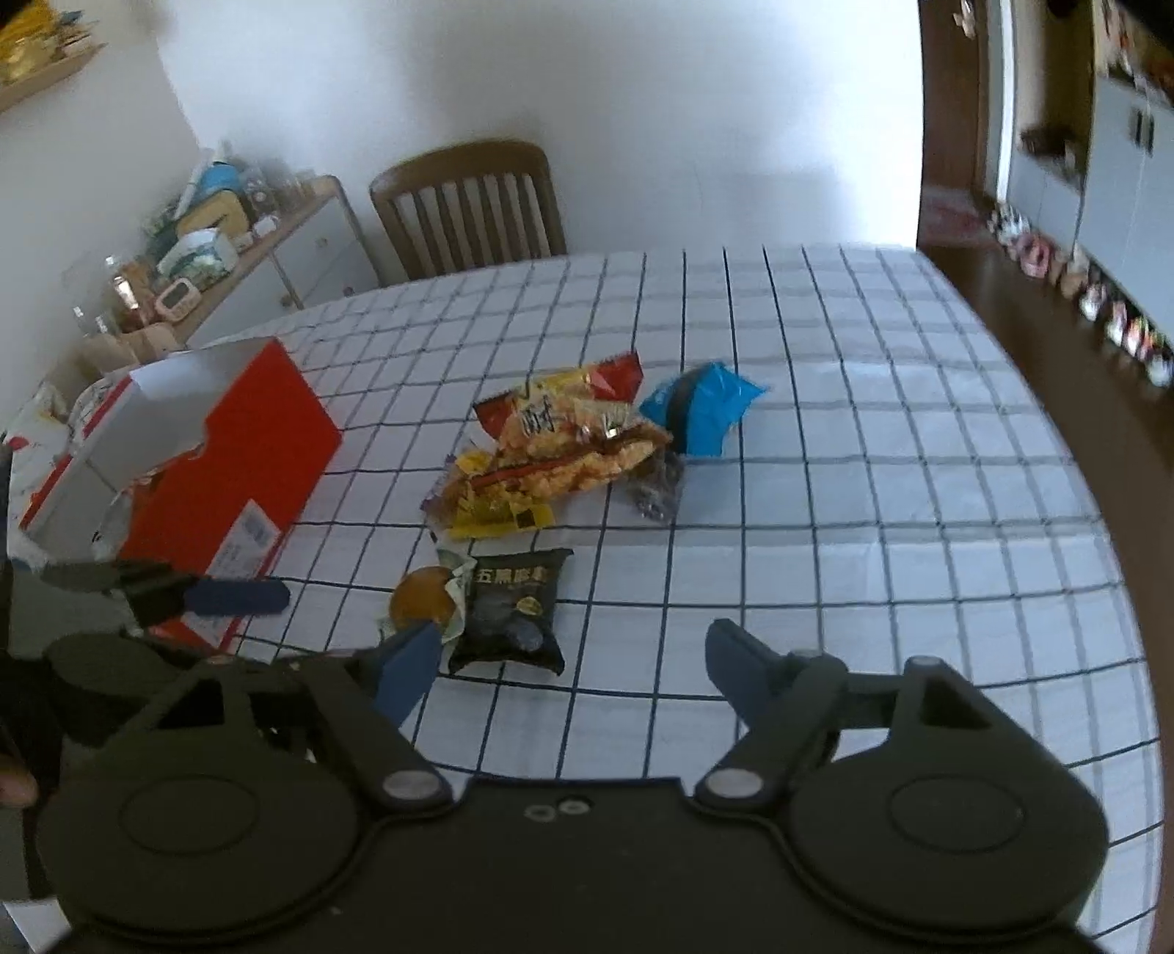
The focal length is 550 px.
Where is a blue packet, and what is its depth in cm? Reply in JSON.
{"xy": [698, 415], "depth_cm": 27.5}
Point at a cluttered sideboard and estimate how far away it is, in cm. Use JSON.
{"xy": [243, 250], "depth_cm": 85.7}
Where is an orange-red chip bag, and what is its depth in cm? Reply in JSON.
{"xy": [573, 437], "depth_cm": 26.4}
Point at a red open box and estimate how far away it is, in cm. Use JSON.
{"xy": [213, 478], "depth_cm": 28.6}
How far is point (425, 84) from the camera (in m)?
0.823
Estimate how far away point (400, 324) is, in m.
0.496
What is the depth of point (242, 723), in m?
0.063
